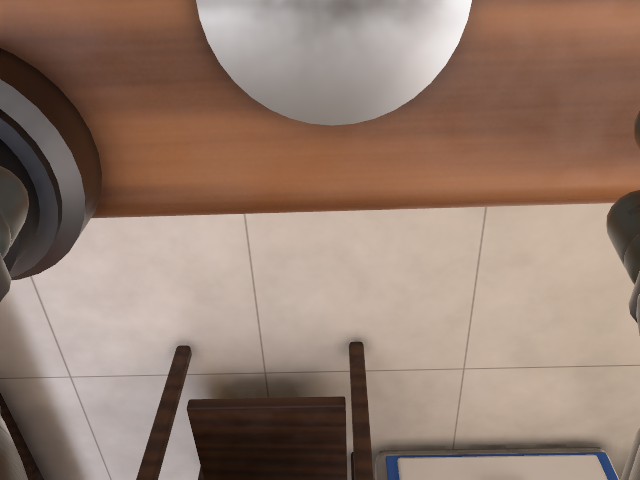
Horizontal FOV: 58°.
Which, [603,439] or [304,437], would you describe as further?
[603,439]

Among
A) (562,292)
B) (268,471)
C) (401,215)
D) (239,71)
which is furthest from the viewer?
(268,471)

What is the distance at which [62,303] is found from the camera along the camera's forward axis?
1.35 m

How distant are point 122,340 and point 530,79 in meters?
1.32

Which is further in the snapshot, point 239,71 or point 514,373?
point 514,373

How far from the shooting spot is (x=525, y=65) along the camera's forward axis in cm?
25.4

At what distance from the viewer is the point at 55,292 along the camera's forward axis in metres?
1.33

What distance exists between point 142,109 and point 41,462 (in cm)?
173.6

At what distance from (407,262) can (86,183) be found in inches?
41.43

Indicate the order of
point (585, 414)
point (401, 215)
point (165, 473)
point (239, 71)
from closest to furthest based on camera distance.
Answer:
point (239, 71), point (401, 215), point (585, 414), point (165, 473)

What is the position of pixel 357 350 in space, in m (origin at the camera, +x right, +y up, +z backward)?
(0.089, -0.261, -1.370)

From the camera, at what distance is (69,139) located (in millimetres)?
254

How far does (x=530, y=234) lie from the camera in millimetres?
1229

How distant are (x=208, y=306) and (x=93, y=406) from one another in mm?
489

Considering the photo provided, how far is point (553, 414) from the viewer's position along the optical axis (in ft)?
5.06

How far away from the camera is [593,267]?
4.182 feet

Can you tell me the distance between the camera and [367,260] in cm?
127.0

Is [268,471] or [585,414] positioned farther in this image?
[585,414]

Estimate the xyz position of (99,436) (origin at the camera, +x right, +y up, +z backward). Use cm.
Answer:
(-61.3, -54.6, -161.1)

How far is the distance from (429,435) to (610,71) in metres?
1.48

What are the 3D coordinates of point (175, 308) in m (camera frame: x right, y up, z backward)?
(-0.337, -0.160, -1.352)

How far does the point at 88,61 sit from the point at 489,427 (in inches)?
60.98

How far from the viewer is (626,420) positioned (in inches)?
61.11
